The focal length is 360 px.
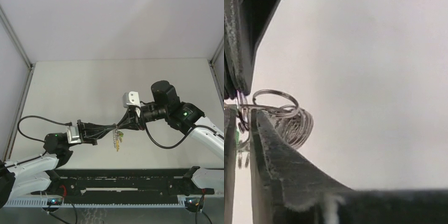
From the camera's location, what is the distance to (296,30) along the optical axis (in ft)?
1.572

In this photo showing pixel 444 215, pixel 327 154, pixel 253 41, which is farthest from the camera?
pixel 327 154

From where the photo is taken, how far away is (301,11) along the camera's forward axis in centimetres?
48.9

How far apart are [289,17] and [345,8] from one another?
0.081 metres

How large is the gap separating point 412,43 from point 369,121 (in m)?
0.130

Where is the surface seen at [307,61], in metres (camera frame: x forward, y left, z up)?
(0.470, 0.037, 0.065)

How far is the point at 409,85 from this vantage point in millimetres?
497

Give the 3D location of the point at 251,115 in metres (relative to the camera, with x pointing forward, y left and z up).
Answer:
(0.131, 0.031, -0.002)

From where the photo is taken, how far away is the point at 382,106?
0.479 m

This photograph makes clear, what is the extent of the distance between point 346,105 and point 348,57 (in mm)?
66

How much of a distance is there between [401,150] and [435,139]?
0.047 meters

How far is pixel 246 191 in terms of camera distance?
0.288 feet

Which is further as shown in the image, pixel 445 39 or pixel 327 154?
pixel 445 39

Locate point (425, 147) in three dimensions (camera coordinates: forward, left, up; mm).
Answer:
(478, -103, -41)

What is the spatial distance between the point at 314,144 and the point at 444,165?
155mm

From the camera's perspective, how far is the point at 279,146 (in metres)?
0.103

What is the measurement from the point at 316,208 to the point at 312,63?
1.454 ft

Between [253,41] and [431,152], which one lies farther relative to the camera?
[431,152]

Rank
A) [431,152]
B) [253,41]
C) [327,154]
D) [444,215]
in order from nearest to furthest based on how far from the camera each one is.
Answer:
[444,215], [253,41], [327,154], [431,152]

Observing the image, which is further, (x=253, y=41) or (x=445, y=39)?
(x=445, y=39)

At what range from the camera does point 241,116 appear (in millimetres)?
131

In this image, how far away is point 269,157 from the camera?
93mm

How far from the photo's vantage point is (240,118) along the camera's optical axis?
0.427 feet
